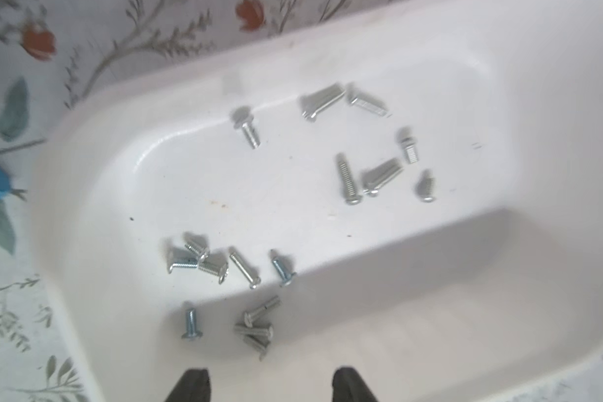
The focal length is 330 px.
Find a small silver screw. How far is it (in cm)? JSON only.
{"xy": [353, 198], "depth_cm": 17.7}
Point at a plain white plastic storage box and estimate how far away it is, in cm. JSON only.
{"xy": [464, 294], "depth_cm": 19.5}
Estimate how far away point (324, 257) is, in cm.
18.4
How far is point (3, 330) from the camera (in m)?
0.179
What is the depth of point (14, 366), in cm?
18.3
